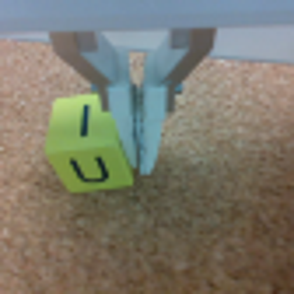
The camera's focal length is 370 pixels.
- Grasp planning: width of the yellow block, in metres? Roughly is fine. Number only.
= 0.03
